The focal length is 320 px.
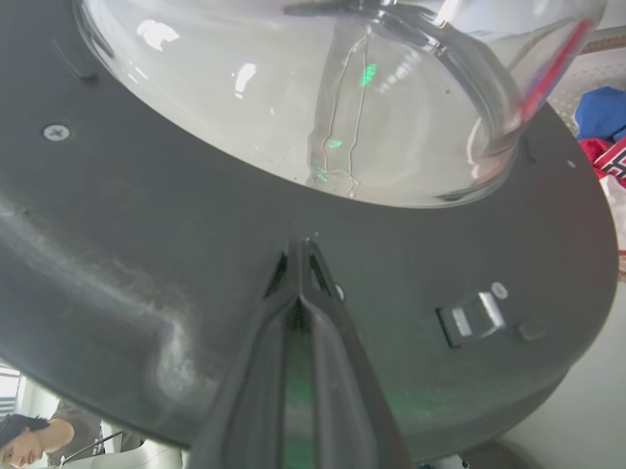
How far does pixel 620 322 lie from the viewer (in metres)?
0.46

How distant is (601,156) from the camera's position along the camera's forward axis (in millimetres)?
374

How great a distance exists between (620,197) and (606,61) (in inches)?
6.43

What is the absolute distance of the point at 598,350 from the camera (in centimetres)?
48.1

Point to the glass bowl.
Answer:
[301, 98]

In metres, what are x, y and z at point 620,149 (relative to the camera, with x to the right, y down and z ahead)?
(0.331, -0.092, 0.351)

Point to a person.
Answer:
(15, 442)

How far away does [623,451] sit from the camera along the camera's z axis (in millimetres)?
439

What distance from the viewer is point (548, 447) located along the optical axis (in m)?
0.52

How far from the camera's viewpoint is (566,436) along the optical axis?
50.2cm

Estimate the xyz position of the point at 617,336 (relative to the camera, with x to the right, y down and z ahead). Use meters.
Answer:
(0.428, 0.144, 0.459)

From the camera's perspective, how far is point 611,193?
381 mm

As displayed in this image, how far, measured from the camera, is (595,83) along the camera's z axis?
421 millimetres
